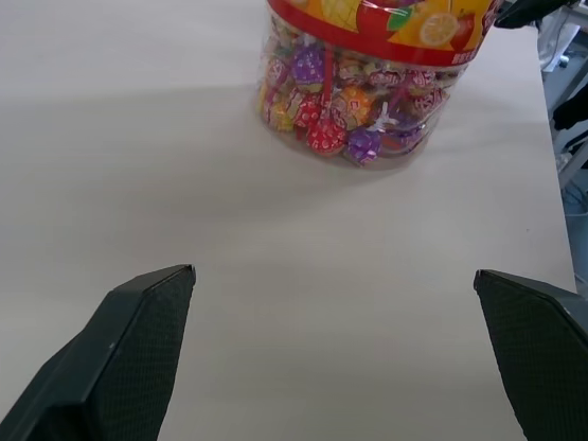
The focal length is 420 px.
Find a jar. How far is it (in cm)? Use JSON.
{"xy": [359, 74], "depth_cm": 24.0}
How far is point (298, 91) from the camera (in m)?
0.262
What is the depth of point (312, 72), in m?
0.249
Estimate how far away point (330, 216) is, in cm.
25.5
